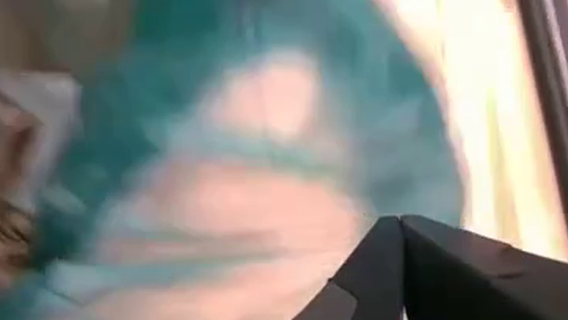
> At what distance from the camera does point x=504, y=138 appear? Roughly is fine.
17 inches
> Work out which of point x=506, y=283 and point x=535, y=80 is closer to the camera.
Point x=506, y=283
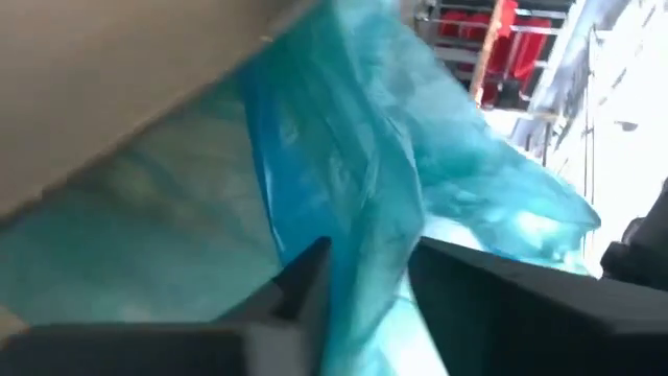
> At what distance from the camera does point x=635, y=248 appear? Roughly is fine.
7 inches
> Work out which of point x=474, y=54 and point x=517, y=49 is closer to the camera.
Point x=474, y=54
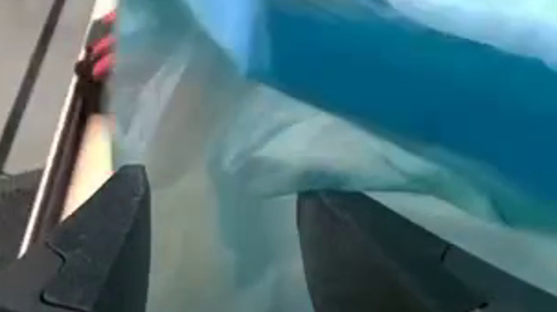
> At what distance from the camera does point x=4, y=89 appear? Roughly is fine.
85 inches
> Work out which of point x=495, y=287 and point x=127, y=188 is closer to the camera.
Point x=495, y=287
